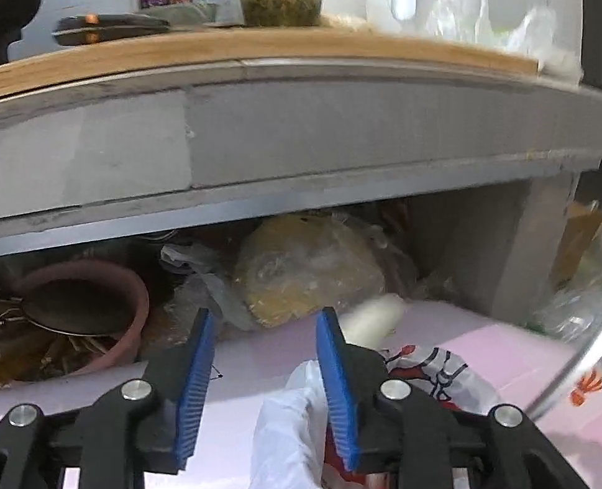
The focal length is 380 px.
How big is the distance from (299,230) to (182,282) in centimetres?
20.2

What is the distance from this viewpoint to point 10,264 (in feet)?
1.651

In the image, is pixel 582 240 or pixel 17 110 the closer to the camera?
pixel 17 110

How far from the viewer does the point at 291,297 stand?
45.6 cm

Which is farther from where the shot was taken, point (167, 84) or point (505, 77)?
point (505, 77)

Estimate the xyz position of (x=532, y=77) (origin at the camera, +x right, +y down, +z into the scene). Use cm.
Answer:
(20.9, -14.2, 26.9)

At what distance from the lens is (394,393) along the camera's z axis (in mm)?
80

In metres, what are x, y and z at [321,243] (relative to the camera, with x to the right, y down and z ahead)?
(0.025, -0.002, 0.457)

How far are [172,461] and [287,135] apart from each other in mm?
181

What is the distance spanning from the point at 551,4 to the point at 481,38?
0.955m

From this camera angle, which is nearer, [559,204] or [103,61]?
[103,61]

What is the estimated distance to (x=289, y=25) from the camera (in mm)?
480

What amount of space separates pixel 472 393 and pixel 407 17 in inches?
20.79

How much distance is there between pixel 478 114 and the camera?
0.817 feet

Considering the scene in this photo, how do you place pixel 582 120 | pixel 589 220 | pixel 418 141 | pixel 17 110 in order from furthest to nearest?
pixel 589 220, pixel 582 120, pixel 418 141, pixel 17 110

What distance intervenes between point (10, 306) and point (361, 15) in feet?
2.831

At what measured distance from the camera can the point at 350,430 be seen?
71 mm

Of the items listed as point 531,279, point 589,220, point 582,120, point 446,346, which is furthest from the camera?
point 589,220

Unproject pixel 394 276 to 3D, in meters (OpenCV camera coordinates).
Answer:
(0.146, 0.051, 0.586)

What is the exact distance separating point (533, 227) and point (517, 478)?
466mm

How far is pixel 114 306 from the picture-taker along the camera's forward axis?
49.7 centimetres

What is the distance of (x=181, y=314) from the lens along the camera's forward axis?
49.3 centimetres

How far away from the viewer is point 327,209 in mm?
514
